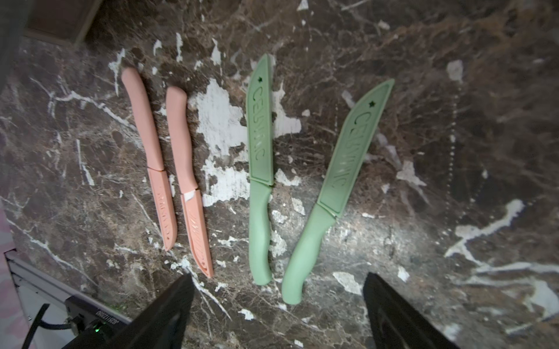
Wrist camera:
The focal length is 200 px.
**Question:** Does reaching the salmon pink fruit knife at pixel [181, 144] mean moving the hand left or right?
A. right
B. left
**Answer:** B

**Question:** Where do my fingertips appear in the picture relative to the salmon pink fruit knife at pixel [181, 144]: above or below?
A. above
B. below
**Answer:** B

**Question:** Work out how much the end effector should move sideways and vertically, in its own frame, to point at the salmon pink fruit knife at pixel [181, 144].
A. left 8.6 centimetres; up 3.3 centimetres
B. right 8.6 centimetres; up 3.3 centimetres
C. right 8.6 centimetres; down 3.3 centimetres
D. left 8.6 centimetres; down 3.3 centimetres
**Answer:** A

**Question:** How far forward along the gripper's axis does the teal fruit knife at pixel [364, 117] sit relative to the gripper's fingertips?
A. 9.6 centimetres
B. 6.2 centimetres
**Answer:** B

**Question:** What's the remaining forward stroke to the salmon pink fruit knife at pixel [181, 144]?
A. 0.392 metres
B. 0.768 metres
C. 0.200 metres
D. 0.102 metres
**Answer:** D

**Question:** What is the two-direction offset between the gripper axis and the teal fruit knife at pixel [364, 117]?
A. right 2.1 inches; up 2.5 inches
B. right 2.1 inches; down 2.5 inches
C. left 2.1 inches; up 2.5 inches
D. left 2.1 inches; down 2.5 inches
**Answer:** A

